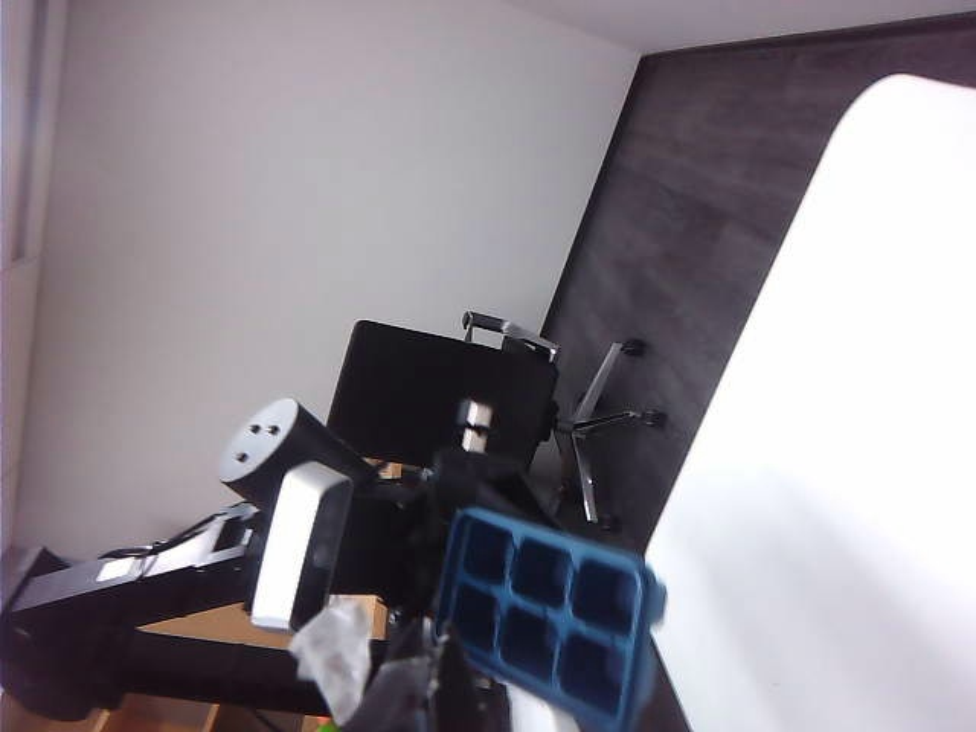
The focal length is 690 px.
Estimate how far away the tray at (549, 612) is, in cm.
28.4
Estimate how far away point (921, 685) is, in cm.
33.2
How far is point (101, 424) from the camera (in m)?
3.583
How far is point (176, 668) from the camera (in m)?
0.553
